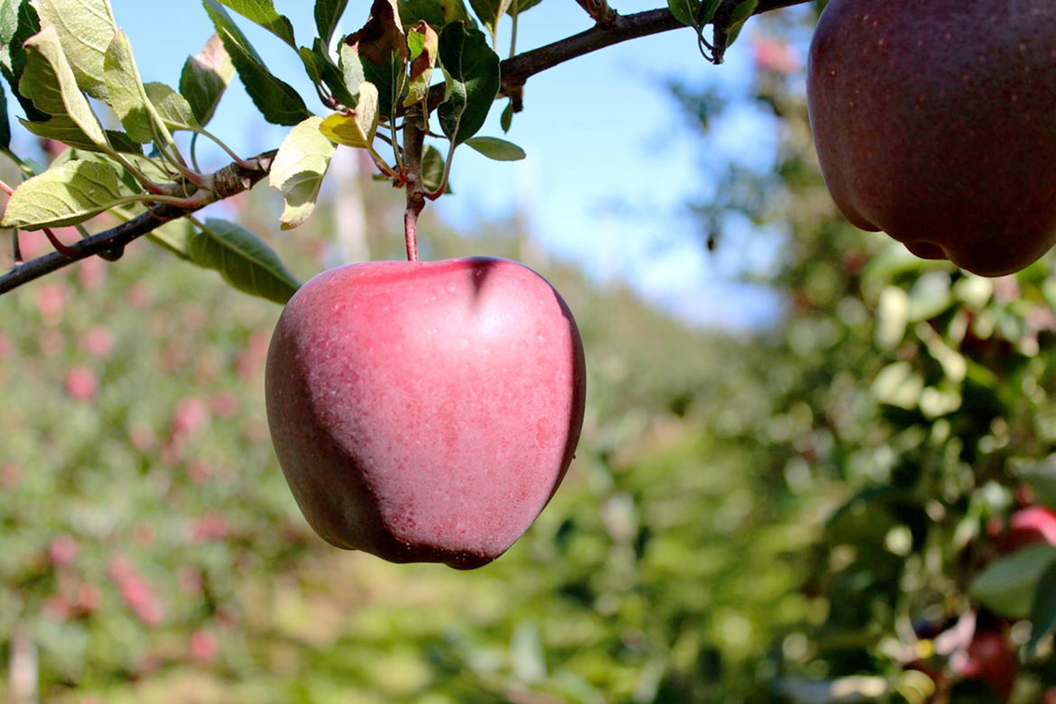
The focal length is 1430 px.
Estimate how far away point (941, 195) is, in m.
0.350
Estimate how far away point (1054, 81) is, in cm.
33.7
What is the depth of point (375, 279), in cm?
36.7
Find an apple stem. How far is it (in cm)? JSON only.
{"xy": [414, 174], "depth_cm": 36.1}
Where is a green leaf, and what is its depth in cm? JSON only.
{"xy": [58, 94], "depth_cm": 34.4}
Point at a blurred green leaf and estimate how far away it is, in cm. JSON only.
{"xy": [467, 81], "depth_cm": 35.6}
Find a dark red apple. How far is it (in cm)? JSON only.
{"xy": [427, 404], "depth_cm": 35.8}
